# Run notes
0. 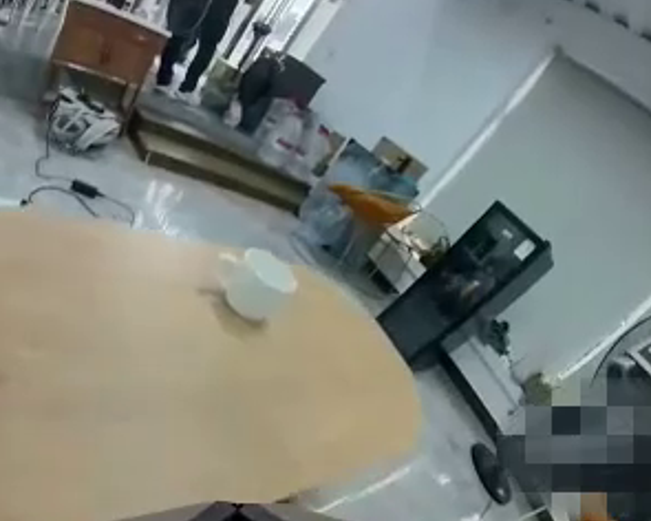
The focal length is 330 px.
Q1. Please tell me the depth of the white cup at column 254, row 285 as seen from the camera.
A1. 0.51 m

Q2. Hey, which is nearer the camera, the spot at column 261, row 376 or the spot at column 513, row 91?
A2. The spot at column 261, row 376

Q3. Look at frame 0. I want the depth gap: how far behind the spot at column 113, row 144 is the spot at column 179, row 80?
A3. 1.10 m

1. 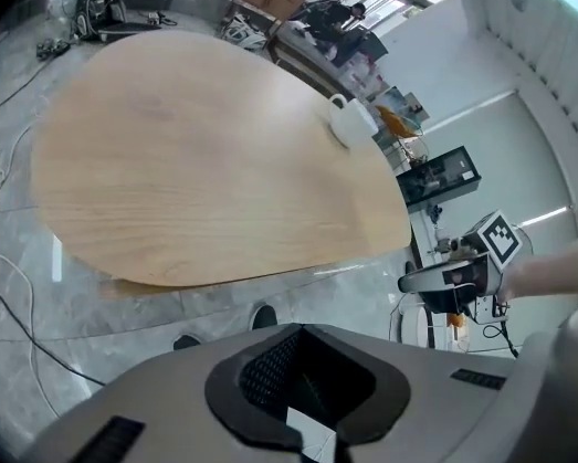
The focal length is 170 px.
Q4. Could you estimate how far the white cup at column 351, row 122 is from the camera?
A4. 0.34 m

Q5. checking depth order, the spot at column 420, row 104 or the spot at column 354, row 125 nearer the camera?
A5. The spot at column 354, row 125

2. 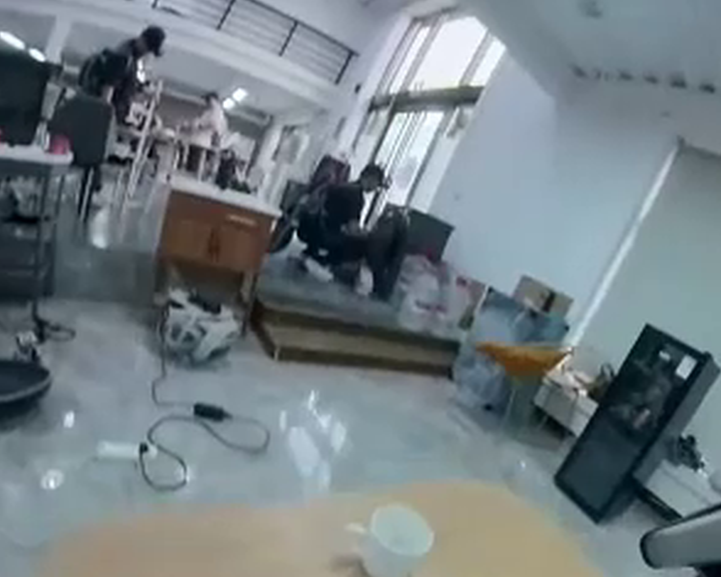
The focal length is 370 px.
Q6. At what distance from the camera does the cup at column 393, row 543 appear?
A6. 0.49 m

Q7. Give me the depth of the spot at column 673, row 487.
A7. 1.56 m

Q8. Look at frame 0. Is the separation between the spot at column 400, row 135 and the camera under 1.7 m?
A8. Nope

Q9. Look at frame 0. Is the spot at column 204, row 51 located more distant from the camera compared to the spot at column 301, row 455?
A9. Yep

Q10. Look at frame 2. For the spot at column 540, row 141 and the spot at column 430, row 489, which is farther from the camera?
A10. The spot at column 540, row 141

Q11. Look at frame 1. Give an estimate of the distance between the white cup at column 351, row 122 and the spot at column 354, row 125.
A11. 0.01 m

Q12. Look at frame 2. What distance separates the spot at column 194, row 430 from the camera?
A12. 1.51 m

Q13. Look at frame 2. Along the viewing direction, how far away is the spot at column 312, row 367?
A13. 2.47 m

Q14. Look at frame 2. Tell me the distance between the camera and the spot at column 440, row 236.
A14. 3.99 m

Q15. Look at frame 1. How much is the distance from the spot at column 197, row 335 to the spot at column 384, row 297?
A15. 1.36 m

